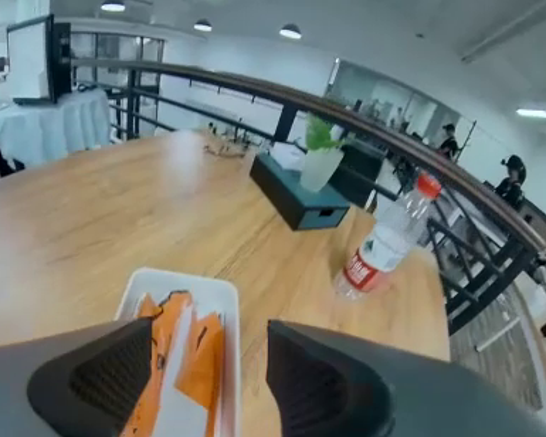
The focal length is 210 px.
Q1. The container at (176, 280) is how far from the camera, in m? Roughly is fine. Leave out the unit.
A1. 0.23

Q2. Say the depth of pixel (273, 304). (in m) Roughly is fine. Leave out the unit.
A2. 0.32

Q3. Who's closer to the camera, pixel (80, 100) or pixel (175, 26)?
A3. pixel (80, 100)

Q4. How far is pixel (39, 129) from where the picture was taken, in m? Roughly is fine. Leave out the unit.
A4. 0.63

Q5. How much farther into the scene does pixel (230, 155) lie than pixel (368, 267), in m? Roughly is fine. Leave out the unit.
A5. 0.37

Q6. Work out how far pixel (186, 250) is from the camera's viewpoint. (in m) Roughly is fine. Leave out the unit.
A6. 0.34

